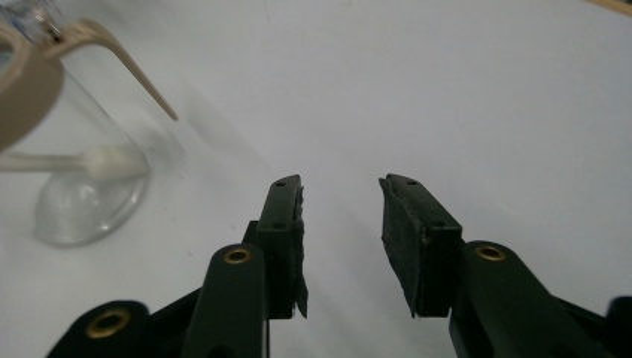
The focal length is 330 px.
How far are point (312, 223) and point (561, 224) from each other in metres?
0.129

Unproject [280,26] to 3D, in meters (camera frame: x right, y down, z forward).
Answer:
(-0.030, -0.132, 0.281)

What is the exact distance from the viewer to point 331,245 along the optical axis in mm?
173

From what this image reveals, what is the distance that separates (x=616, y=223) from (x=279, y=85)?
21.6 cm

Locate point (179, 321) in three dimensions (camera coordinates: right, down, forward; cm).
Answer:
(-2.7, 2.8, 6.4)

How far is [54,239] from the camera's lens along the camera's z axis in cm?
19.4

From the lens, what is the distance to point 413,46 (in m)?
0.249

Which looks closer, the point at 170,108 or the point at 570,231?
the point at 570,231

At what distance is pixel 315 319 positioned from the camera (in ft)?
0.506

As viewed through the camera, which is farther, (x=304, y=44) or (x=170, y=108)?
(x=304, y=44)

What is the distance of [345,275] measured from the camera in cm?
16.4

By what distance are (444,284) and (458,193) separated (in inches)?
4.73

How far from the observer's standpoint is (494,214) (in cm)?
17.2

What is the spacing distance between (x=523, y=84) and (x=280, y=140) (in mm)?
168

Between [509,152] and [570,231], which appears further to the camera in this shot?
[509,152]

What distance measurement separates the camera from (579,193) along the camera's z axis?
0.569 feet

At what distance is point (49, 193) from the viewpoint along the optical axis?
0.212 meters

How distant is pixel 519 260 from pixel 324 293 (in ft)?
0.358

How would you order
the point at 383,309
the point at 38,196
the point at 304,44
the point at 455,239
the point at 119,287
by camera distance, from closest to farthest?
the point at 455,239, the point at 383,309, the point at 119,287, the point at 38,196, the point at 304,44

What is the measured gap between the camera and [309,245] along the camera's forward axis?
17.4 cm

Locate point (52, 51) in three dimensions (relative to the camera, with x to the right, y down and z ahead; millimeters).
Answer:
(-112, -54, 137)

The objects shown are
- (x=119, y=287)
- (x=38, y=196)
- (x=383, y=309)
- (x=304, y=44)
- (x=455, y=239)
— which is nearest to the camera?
(x=455, y=239)

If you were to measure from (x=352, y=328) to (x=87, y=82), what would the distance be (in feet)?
0.924
